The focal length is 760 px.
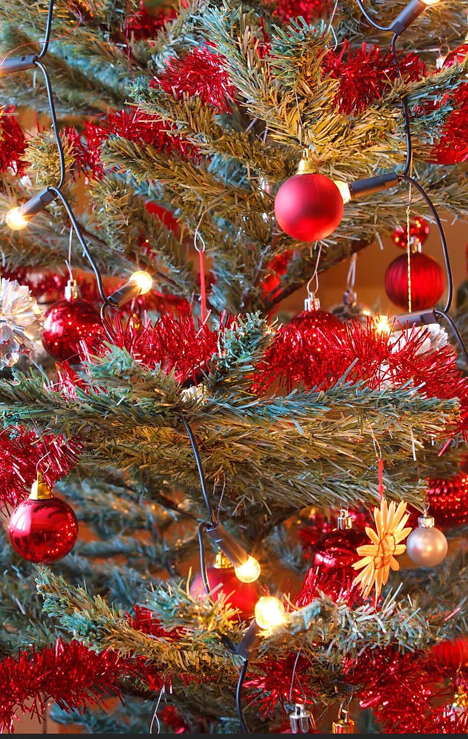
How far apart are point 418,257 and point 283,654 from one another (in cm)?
51

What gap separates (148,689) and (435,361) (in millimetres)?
356

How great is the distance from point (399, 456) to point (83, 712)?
1.11ft

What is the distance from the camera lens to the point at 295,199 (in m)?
0.49

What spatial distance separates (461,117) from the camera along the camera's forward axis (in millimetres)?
583

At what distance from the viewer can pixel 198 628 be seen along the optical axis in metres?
0.40

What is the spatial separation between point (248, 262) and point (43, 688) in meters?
0.41

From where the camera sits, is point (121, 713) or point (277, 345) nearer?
point (277, 345)

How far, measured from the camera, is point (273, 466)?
60 centimetres

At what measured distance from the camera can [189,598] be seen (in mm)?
400

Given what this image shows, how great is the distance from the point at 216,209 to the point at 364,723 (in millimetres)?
746

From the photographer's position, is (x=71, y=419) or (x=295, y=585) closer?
(x=71, y=419)

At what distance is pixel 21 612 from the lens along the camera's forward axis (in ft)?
2.60

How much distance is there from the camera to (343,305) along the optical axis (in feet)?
3.03

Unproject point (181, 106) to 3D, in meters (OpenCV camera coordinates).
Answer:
(-0.04, -0.19, 0.55)

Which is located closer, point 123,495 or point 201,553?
point 201,553

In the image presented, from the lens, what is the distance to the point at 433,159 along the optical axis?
2.03 ft

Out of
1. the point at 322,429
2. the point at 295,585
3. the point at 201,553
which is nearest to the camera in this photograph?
the point at 201,553

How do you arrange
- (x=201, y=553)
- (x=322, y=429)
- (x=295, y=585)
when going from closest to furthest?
(x=201, y=553)
(x=322, y=429)
(x=295, y=585)

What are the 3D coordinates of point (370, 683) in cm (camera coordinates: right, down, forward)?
(10, 23, 56)

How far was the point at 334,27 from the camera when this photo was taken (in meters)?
0.70

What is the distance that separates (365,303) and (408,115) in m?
0.96

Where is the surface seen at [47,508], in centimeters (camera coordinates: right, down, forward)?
(-13, 10, 54)
